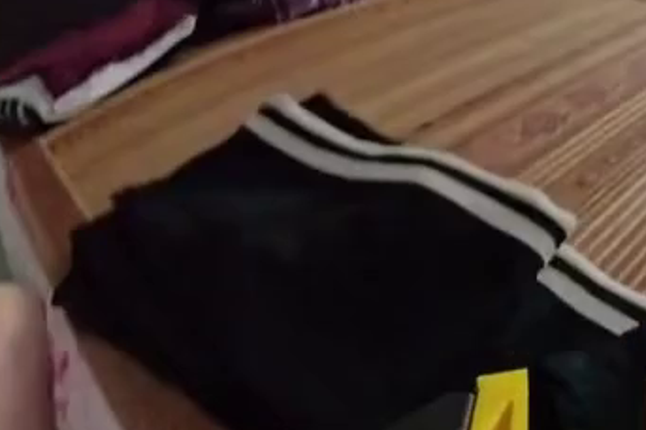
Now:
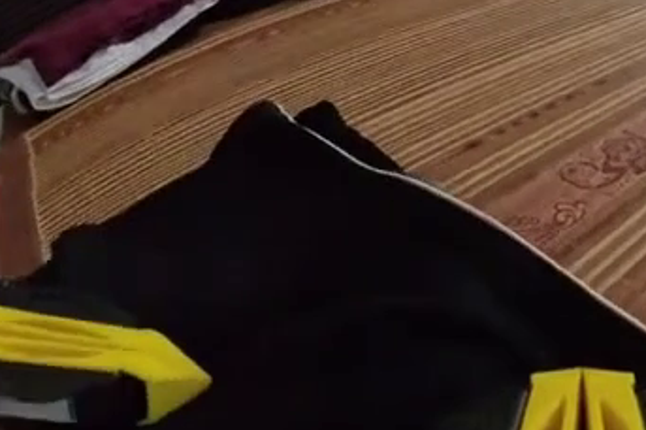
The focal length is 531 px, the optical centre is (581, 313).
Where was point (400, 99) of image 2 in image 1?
[364, 99]
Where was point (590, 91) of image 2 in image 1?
[509, 86]
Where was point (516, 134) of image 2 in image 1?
[456, 118]
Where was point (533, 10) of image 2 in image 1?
[463, 28]
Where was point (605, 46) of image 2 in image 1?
[521, 53]
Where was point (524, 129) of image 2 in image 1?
[461, 114]
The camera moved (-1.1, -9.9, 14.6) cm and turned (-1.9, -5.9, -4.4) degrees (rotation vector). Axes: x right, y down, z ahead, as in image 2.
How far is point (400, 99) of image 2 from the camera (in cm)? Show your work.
Same point in image 1: (364, 99)
Lens distortion: too large to triangulate
Estimated depth: about 47.5 cm
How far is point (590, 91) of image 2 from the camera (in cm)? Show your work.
Same point in image 1: (509, 86)
Lens distortion: too large to triangulate
Estimated depth: about 49.6 cm
